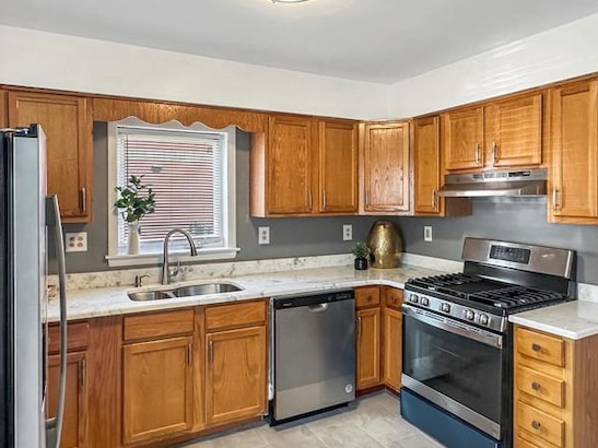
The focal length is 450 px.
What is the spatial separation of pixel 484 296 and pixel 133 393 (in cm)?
207

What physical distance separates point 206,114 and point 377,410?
2418 millimetres

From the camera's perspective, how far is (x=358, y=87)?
3.72 metres

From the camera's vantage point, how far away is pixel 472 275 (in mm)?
3229

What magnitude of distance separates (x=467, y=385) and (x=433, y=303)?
19.9 inches

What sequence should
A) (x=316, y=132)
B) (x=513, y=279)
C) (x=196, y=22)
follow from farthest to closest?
(x=316, y=132), (x=513, y=279), (x=196, y=22)

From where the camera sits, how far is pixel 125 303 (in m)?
2.53

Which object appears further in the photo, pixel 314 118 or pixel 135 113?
pixel 314 118

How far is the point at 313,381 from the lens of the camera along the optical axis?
9.88ft

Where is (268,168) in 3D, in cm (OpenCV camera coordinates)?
(-23, -41, 331)

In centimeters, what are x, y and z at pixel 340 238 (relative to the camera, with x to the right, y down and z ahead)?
(36, 13, 393)

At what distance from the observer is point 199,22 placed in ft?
8.22

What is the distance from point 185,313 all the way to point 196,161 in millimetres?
1248

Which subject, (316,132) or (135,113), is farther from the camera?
(316,132)

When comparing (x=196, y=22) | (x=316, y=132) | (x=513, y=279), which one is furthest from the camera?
(x=316, y=132)

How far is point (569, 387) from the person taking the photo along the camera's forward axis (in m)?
2.13

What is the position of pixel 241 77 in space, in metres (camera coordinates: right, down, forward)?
(-0.41, -1.05, 3.22)

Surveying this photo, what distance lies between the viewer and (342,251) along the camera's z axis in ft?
12.9

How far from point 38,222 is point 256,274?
237cm

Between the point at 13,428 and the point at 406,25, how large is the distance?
8.33ft

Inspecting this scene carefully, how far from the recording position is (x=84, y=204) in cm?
272

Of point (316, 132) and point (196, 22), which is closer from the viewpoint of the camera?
point (196, 22)

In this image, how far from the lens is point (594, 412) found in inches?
87.4
